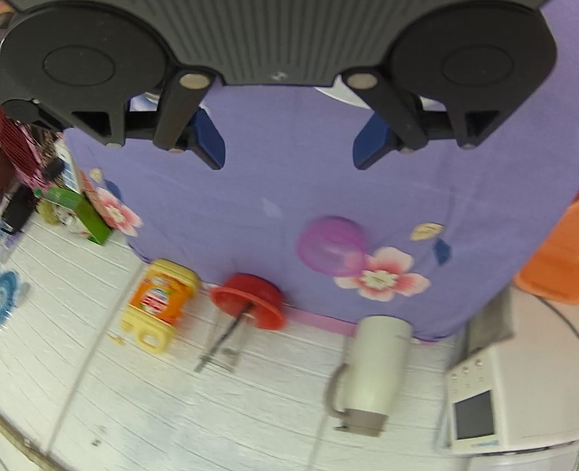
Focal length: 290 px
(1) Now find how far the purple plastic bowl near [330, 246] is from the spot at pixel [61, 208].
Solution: 37.1 in
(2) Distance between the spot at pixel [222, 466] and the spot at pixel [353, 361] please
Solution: 15.6 in
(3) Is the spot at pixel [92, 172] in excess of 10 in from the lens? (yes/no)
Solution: Yes
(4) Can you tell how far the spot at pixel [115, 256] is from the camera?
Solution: 34.2 in
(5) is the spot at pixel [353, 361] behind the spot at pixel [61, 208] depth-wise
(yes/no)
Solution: No
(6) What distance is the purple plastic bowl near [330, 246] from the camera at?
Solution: 17.4 in
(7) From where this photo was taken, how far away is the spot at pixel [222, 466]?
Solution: 19.1 in
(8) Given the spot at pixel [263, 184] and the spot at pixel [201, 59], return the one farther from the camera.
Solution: The spot at pixel [263, 184]
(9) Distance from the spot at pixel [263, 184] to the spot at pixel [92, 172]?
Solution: 15.9 in
